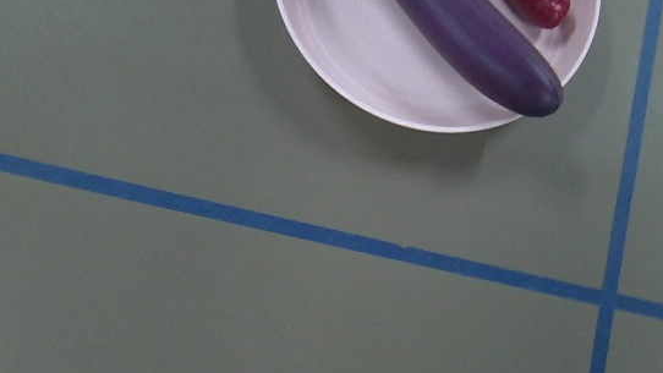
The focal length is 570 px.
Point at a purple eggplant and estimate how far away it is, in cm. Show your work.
Location: (466, 29)
Endpoints: (440, 53), (492, 5)
Size in pixels = sqrt((492 - 440)^2 + (53 - 5)^2) = 71 px
Real size ≈ 3.8 cm
Depth = focal length * real size / size in pixels = 570 * 3.8 / 71 = 30.5 cm
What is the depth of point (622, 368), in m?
0.344
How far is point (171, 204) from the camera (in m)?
0.330
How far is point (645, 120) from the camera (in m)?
0.357
